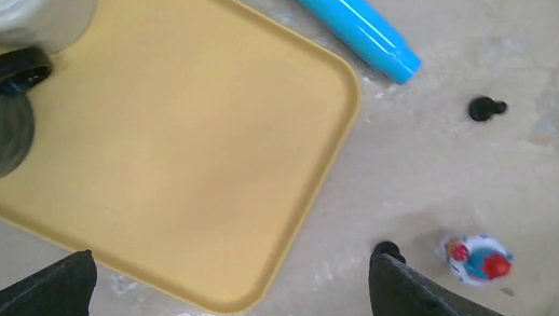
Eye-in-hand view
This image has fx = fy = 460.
**Question:** depth of point <310, 37>
**Answer:** 367mm

**Question:** What's the depth to point <103, 154>?
**Answer:** 344mm

**Question:** Report the point-to-point distance between point <352, 26> and point <345, 311>.
**Answer:** 226mm

**Question:** What's the camera's distance to point <405, 92>?
**Answer:** 381mm

**Question:** Estimate depth: point <345, 311>.
**Answer:** 383mm

